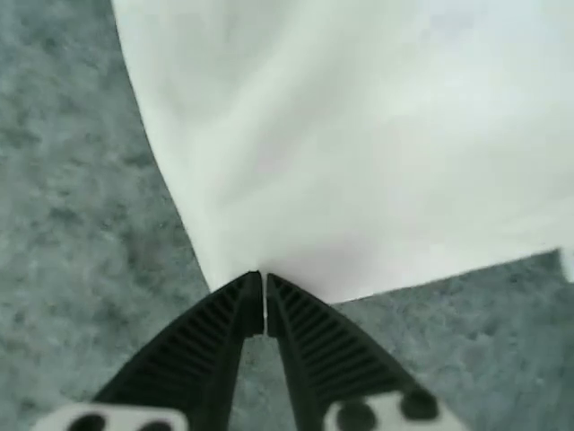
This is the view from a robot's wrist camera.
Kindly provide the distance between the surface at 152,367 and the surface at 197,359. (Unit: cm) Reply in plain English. As the crow flies, the surface at 152,367 to the surface at 197,359 is 1.0 cm.
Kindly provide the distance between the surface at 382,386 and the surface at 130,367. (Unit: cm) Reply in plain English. As the crow flies, the surface at 382,386 to the surface at 130,367 is 5.5 cm.
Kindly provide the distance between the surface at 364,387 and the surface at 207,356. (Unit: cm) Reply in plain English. As the crow flies, the surface at 364,387 to the surface at 207,356 is 3.6 cm.
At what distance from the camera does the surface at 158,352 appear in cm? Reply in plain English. The camera is separated from the surface at 158,352 by 9.5 cm.
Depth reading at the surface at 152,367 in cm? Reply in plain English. The range from the camera to the surface at 152,367 is 9.0 cm.
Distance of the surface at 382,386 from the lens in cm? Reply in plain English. The depth of the surface at 382,386 is 8.6 cm.
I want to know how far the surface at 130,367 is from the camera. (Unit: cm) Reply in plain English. The surface at 130,367 appears at a camera distance of 9.0 cm.
